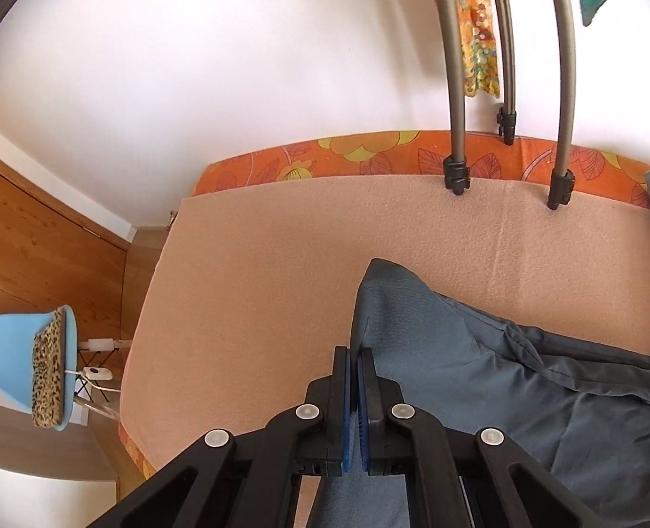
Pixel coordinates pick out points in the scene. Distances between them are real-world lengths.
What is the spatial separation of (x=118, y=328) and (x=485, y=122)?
1788 millimetres

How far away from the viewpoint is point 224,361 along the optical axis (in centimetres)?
39.1

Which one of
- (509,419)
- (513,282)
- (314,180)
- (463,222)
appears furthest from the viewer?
(314,180)

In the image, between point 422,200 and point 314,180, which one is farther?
point 314,180

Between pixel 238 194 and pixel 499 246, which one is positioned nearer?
pixel 499 246

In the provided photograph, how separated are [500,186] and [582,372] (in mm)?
229

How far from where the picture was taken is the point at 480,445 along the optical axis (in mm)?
56

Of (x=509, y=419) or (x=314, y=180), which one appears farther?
(x=314, y=180)

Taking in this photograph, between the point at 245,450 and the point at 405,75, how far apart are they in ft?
1.316

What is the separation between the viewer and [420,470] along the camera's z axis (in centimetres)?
5.0

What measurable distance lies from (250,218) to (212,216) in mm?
123

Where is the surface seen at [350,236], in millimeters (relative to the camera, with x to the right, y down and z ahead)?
(31, -35, 359)

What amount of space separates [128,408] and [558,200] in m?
0.822

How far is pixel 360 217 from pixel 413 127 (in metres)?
0.174

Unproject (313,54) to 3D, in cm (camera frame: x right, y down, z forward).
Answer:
(-2.1, -28.3, 31.6)

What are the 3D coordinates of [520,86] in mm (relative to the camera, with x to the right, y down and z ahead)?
(233, -225, 245)

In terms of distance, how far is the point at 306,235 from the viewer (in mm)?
389

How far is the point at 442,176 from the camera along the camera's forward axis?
33.2cm

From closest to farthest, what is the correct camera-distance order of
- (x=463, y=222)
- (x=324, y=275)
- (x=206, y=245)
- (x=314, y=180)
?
(x=463, y=222)
(x=324, y=275)
(x=314, y=180)
(x=206, y=245)

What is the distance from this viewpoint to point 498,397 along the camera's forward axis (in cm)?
19.6

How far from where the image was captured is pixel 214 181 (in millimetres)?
616

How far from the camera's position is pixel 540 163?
0.913ft

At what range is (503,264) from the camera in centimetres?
26.2
